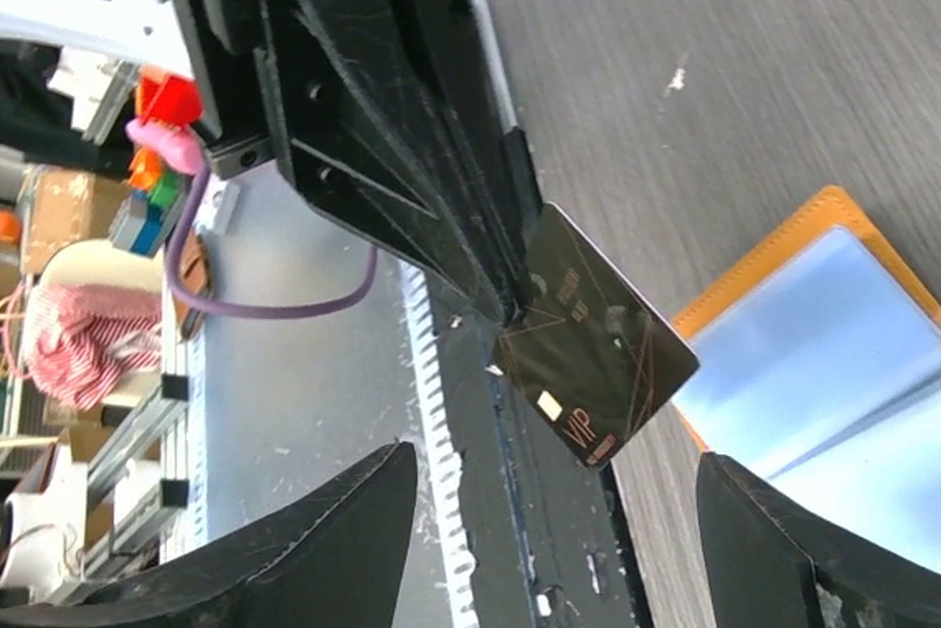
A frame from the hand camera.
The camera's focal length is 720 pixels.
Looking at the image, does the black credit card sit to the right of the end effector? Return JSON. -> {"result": true}
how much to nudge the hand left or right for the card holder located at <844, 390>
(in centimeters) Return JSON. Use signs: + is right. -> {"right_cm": 10.4}
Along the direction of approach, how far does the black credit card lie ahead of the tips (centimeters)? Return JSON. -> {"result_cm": 4.2}
